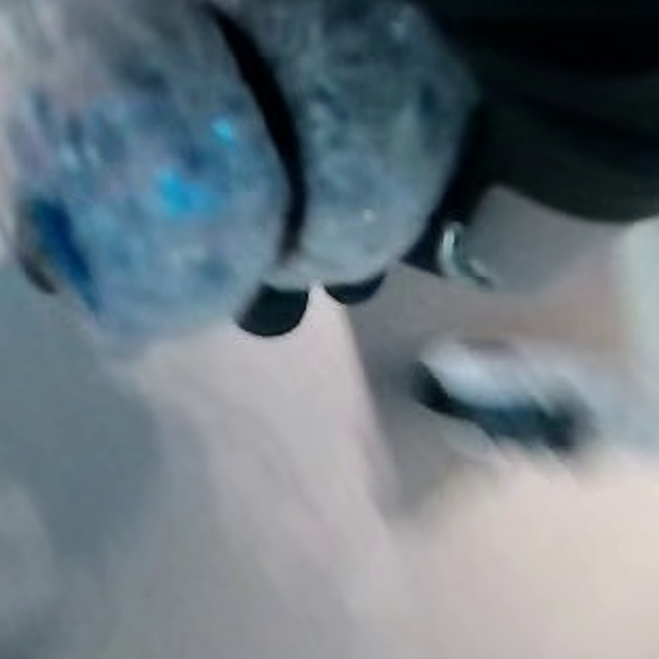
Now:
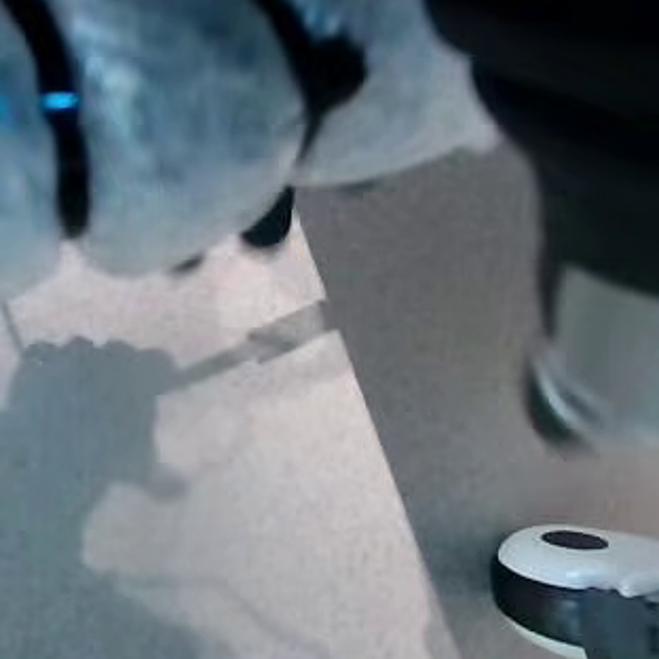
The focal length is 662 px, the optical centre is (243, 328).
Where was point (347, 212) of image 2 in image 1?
hidden
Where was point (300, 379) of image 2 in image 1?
hidden
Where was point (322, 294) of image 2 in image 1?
hidden
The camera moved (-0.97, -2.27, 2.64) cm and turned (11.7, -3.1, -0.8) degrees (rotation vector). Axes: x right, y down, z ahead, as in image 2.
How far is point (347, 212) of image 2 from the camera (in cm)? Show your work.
Match in image 1: hidden, so can't triangulate
Estimated depth ~ 47.6 cm
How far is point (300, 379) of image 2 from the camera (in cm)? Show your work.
Match in image 1: hidden, so can't triangulate
Estimated depth ~ 44.4 cm
